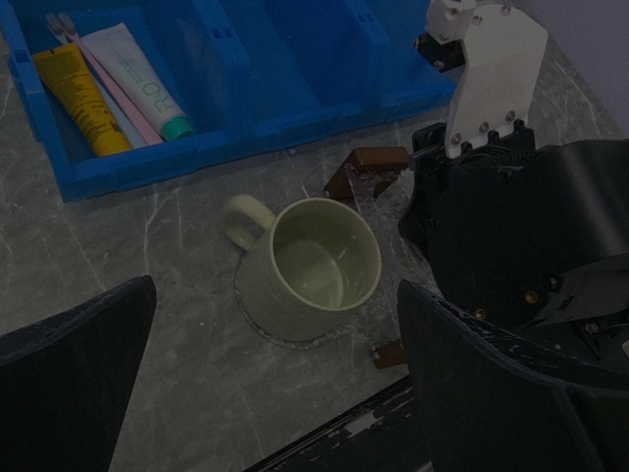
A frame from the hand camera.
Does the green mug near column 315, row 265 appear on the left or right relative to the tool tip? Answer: Right.
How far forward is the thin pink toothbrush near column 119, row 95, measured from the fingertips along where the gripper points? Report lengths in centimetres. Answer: 28.1 centimeters.
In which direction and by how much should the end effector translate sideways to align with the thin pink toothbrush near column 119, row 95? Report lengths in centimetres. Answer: 16.2 centimeters to the left.
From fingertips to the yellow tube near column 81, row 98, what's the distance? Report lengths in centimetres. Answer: 32.0 centimeters.
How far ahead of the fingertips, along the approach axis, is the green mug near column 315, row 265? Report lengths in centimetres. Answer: 15.9 centimeters.
